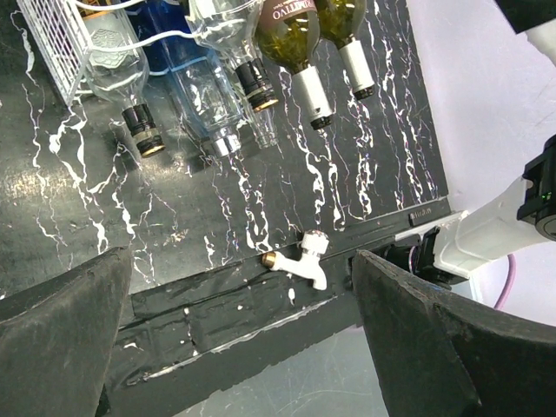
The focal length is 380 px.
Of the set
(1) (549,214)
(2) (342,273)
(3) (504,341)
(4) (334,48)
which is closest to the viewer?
(3) (504,341)

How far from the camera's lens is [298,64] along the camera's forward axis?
42.5 centimetres

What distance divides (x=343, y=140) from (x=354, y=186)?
8.2 centimetres

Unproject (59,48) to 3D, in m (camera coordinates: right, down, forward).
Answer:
(-0.207, -0.152, 0.338)

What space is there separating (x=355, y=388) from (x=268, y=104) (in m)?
0.482

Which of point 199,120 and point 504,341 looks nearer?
point 504,341

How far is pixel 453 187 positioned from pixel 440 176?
0.170 ft

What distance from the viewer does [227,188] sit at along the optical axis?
0.517 metres

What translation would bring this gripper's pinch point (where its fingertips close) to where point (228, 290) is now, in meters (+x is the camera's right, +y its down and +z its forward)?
(-0.054, 0.093, 0.360)

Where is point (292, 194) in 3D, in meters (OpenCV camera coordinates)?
(0.021, -0.022, 0.586)

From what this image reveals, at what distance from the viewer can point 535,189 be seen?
367mm

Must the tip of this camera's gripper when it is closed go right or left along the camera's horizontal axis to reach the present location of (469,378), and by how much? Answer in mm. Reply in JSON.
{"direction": "right", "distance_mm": 52}

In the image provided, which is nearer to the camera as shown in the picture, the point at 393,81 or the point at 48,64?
the point at 48,64

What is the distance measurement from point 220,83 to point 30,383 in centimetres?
40.9

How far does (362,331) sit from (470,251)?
236 mm

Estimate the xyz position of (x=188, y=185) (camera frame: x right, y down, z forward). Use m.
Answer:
(-0.118, -0.030, 0.482)

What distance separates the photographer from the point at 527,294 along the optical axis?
0.804 m

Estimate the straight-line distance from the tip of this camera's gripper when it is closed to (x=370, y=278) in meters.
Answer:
0.050

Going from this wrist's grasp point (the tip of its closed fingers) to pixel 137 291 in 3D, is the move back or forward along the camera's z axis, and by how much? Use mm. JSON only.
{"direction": "forward", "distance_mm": 279}

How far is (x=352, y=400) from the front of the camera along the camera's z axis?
60.7 centimetres

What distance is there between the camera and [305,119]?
0.620 meters

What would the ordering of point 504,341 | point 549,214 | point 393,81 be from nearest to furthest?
point 504,341
point 549,214
point 393,81

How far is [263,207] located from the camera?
1.804ft

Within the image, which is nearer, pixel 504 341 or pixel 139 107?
pixel 504 341

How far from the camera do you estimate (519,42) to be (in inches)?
28.36

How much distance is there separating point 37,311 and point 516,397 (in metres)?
0.095

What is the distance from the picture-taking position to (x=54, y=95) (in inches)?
15.63
